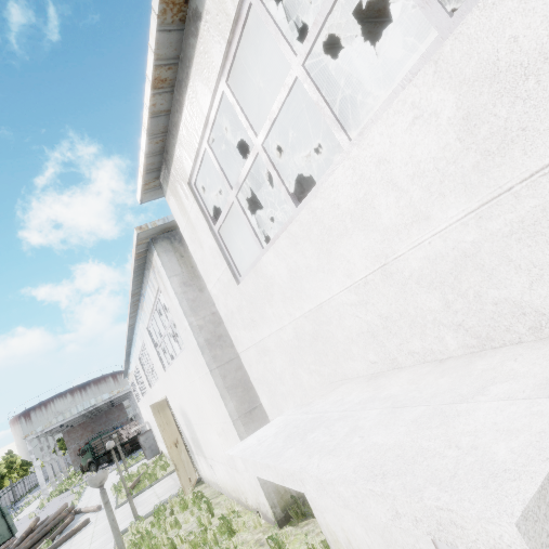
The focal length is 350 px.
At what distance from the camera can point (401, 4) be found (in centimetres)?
665

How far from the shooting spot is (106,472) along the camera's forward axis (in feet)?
18.3

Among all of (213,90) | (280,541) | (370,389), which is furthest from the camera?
(280,541)

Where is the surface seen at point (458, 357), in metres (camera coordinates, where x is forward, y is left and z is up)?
(2.71, -1.42, -0.63)

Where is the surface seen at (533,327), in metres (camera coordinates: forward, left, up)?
(2.22, -1.64, -0.33)

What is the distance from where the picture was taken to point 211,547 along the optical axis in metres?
8.71

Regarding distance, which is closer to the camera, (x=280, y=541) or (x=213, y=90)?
(x=213, y=90)

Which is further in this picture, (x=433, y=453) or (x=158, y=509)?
(x=158, y=509)

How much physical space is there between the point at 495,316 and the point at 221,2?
4097mm

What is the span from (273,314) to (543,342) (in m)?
3.39

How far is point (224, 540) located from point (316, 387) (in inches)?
243

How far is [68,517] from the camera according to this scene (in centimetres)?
2325

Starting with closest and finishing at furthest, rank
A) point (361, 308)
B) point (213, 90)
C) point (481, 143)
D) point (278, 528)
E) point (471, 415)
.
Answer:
point (471, 415), point (481, 143), point (361, 308), point (213, 90), point (278, 528)

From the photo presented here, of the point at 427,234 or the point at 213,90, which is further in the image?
the point at 213,90

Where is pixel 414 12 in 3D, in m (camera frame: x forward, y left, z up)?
(7.14, -3.00, 5.64)

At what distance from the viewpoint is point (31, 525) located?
2088cm

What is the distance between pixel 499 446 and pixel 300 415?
2.42 meters

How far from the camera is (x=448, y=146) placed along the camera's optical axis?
2243mm

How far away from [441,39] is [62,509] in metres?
30.7

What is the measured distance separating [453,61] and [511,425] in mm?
2009

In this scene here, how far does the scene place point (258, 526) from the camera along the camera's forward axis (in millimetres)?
9067

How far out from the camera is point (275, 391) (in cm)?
595

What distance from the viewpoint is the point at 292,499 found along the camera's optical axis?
844 centimetres
